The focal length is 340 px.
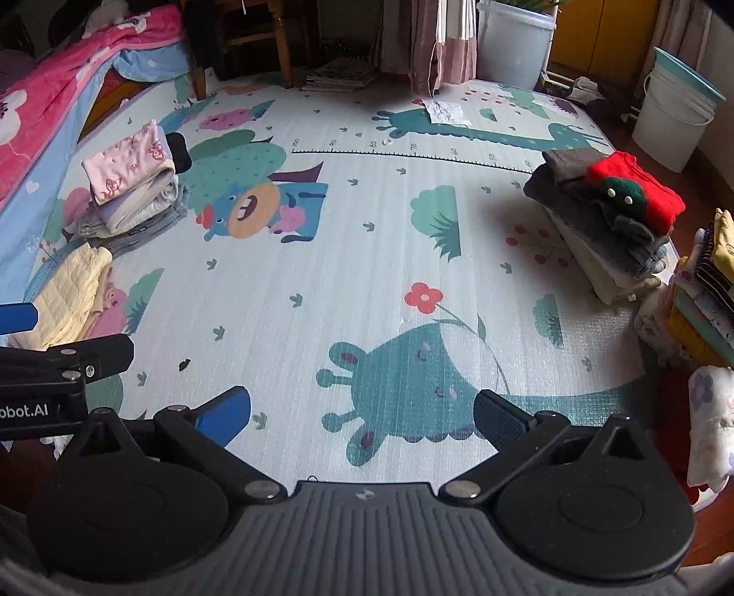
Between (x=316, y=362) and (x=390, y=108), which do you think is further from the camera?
(x=390, y=108)

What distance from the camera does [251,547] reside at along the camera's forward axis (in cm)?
4.2

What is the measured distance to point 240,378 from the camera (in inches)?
18.31

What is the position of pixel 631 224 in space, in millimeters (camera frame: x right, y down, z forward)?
(416, -136, 402)

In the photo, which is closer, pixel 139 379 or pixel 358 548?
pixel 358 548

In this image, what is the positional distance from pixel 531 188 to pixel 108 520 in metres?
0.69

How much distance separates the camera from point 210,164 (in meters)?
0.77

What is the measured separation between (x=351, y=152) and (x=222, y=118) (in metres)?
0.52

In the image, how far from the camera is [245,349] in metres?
0.49

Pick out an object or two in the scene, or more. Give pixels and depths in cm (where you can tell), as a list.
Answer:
- cartoon play mat [367, 256]: 58.1 cm
- floral cloth [710, 426]

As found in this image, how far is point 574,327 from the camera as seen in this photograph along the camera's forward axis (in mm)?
500

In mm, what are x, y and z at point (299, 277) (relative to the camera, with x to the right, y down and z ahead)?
(-110, -56, 559)

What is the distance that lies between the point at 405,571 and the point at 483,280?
55.6 centimetres

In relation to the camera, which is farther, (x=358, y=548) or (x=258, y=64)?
(x=258, y=64)

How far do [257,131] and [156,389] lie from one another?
29.47 inches

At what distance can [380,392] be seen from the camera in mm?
454

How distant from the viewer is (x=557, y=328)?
0.50 m

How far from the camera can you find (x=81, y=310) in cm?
47.4
